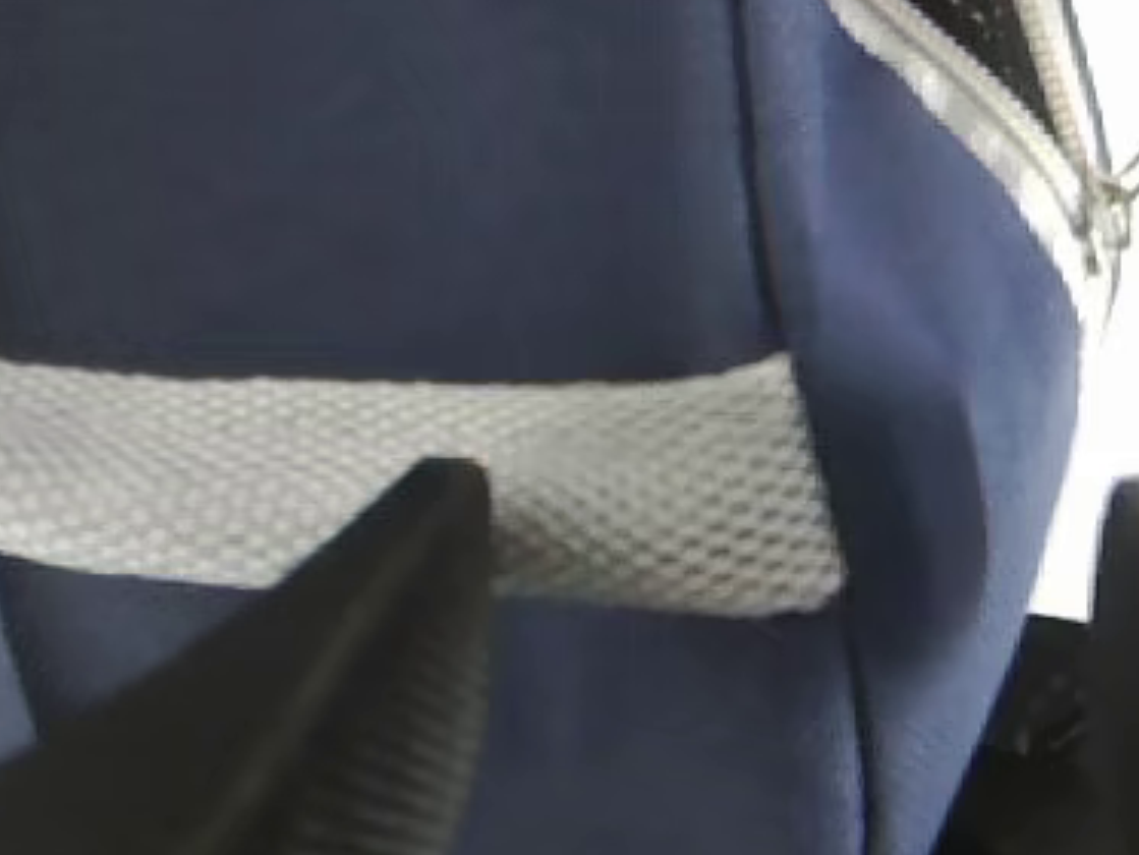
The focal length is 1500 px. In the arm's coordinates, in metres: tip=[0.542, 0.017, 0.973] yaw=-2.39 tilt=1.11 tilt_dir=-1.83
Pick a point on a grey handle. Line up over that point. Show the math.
Grey handle: pixel (267, 468)
Going straight down, the gripper lands at: (641, 657)
Gap right in the picture ≈ -0.022 m
Gap up in the picture ≈ 0.016 m
Picture right, in the arm's axes = (cos(yaw), sin(yaw)) = (cos(-2.39), sin(-2.39)) = (-0.731, -0.683)
Picture up, in the arm's axes = (-sin(yaw), cos(yaw)) = (0.683, -0.731)
Move = gap right · picture right + gap up · picture up = -0.022 · (-0.731, -0.683) + 0.016 · (0.683, -0.731) = (0.027, 0.003) m
Target = tip + move = (0.542, 0.017) + (0.027, 0.003) = (0.569, 0.020) m
Length of the move = √(0.027² + 0.003²) = 0.027 m
Lined up before moving (within 0.02 m)? 0.027 ≥ 0.02, so no
